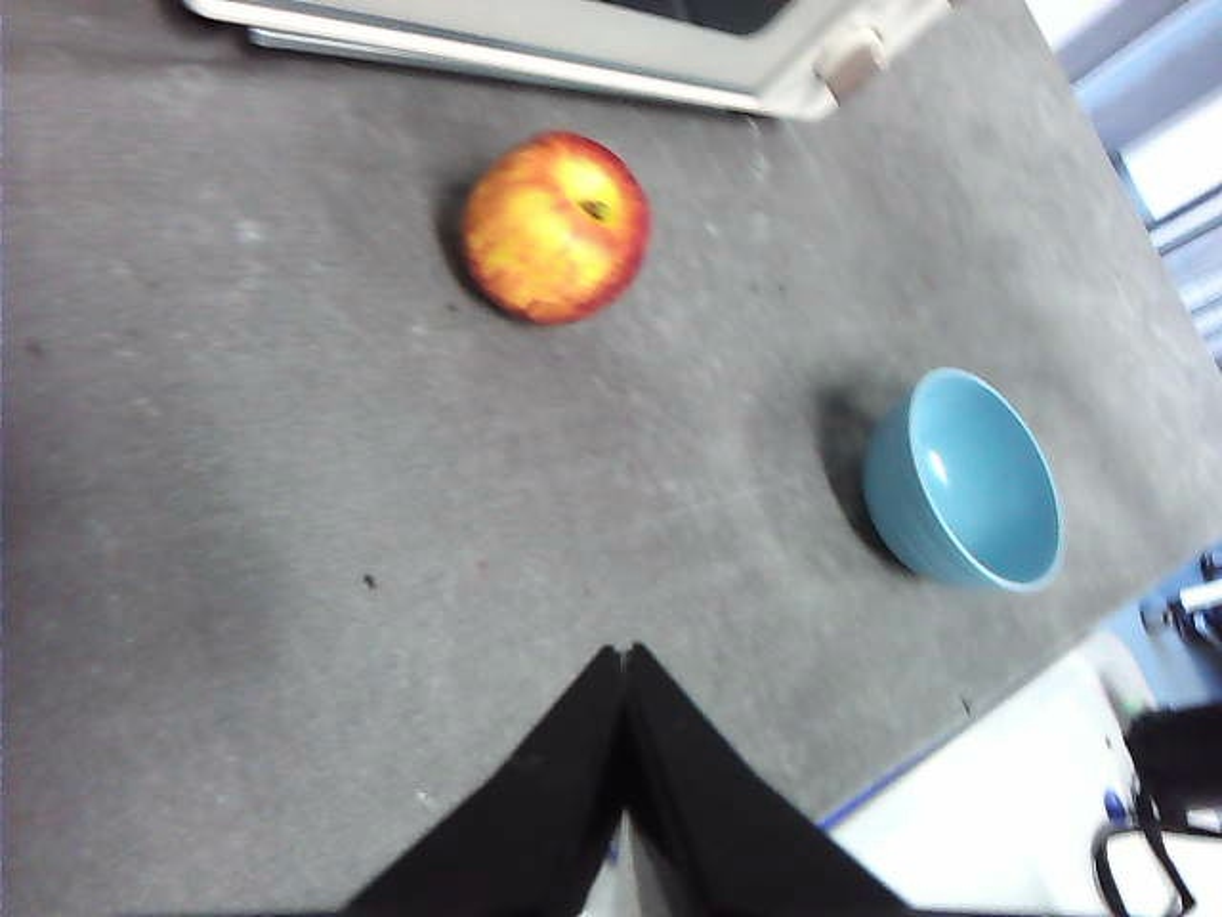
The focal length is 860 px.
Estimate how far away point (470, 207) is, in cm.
34.9
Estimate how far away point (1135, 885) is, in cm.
47.6
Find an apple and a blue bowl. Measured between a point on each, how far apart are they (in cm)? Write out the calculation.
Apple: at (558, 211), depth ≈ 33.0 cm
Blue bowl: at (961, 491), depth ≈ 50.6 cm
Difference in the image plane ≈ 24.8 cm
Depth difference = 50.6 - 33.0 = 17.6 cm
Total distance = √(difference in the image plane² + depth difference²) = √(24.8² + 17.6²) = 30.4 cm
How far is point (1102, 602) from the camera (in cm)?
58.1
